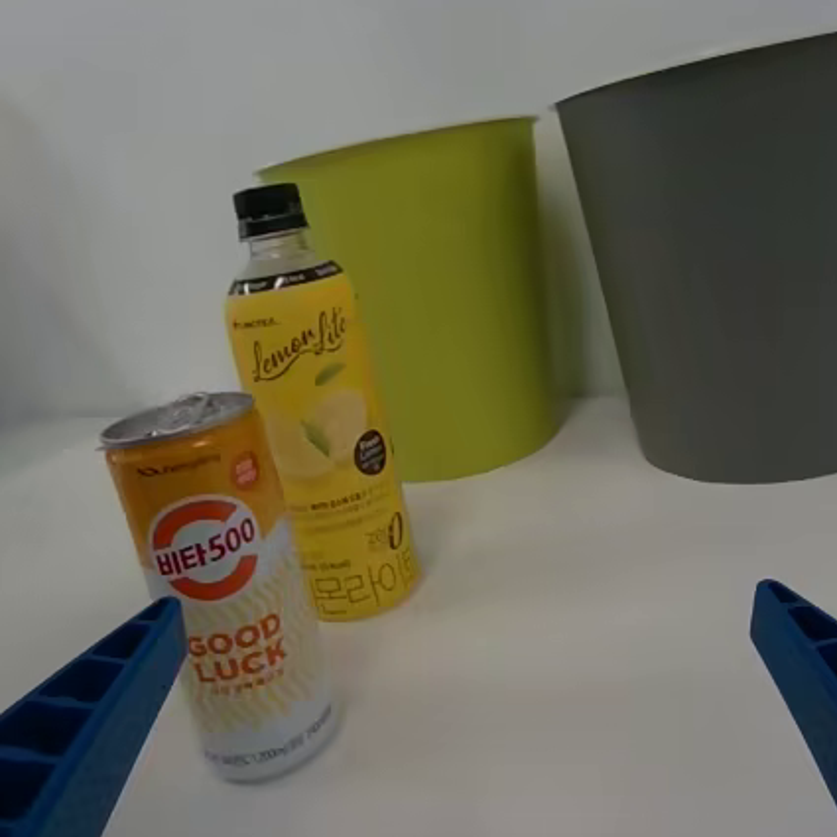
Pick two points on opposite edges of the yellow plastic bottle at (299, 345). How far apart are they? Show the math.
Physical span ≈ 20.5 cm
Edge pixels: (256, 187), (373, 614)
Span in pixels = sqrt((373 - 256)^2 + (614 - 187)^2) = 443 px
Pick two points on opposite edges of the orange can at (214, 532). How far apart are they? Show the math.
Physical span ≈ 13.6 cm
Edge pixels: (171, 403), (292, 767)
Span in pixels = sqrt((292 - 171)^2 + (767 - 403)^2) = 384 px
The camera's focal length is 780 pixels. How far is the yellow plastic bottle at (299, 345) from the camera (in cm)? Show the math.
Distance from the camera = focal length * physical span / span in pixels = 780 * 20.5 / 443 = 36.1 cm
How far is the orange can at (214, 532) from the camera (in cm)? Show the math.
Distance from the camera = focal length * physical span / span in pixels = 780 * 13.6 / 384 = 27.6 cm
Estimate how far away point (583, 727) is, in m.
0.273
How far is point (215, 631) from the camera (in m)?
0.255
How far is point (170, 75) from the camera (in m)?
0.741
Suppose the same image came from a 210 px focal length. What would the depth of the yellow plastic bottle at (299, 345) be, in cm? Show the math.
Distance from the camera = focal length * physical span / span in pixels = 210 * 20.5 / 443 = 9.7 cm
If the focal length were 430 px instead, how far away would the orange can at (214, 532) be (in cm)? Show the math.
Distance from the camera = focal length * physical span / span in pixels = 430 * 13.6 / 384 = 15.2 cm
